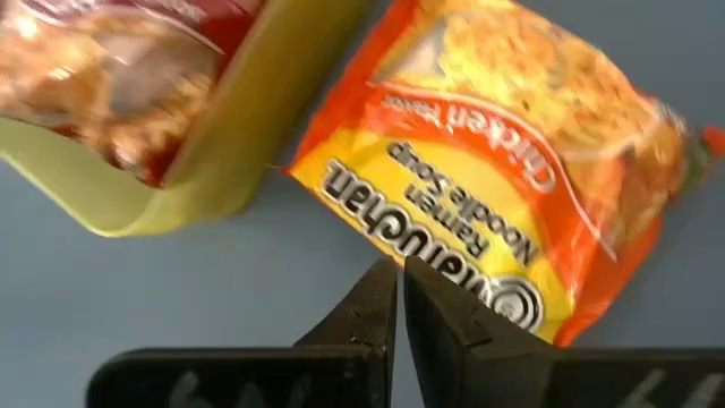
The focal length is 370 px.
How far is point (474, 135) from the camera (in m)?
0.14
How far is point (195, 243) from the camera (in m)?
0.19
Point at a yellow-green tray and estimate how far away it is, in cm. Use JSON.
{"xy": [228, 170], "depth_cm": 15.5}
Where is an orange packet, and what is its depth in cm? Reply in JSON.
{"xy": [374, 221], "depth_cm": 15.2}
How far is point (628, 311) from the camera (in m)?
0.15
